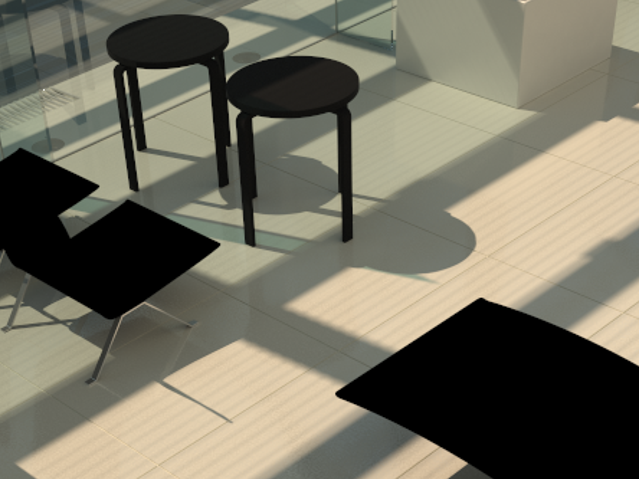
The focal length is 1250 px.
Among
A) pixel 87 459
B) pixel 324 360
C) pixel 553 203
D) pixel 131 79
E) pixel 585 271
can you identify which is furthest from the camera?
pixel 131 79

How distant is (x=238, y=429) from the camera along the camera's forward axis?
550cm

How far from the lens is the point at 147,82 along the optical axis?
8220 mm

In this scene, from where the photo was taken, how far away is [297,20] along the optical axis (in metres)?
9.06

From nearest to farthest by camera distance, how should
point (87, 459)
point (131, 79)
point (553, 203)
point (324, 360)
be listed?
point (87, 459) → point (324, 360) → point (553, 203) → point (131, 79)

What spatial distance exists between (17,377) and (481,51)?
12.5 ft

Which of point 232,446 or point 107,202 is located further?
point 107,202

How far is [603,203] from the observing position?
7.14 m

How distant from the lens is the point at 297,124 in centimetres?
816

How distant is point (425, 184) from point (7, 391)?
2783 mm

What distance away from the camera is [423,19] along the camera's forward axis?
8.50 meters

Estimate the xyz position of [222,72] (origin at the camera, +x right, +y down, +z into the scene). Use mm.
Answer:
(-571, -938, 7695)

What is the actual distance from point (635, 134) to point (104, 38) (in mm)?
3196

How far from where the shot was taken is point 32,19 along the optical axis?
293 inches

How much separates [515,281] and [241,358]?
1490 millimetres

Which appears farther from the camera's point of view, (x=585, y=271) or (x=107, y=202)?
(x=107, y=202)

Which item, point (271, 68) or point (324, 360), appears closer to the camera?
point (324, 360)

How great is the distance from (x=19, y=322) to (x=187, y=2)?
9.09 ft

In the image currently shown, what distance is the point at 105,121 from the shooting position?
806cm

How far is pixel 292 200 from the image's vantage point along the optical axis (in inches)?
288

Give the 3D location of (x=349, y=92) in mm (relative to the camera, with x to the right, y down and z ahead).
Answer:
(142, -704, 6606)

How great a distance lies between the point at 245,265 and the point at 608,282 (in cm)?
185

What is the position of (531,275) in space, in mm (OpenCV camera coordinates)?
(1072, 191, 6527)
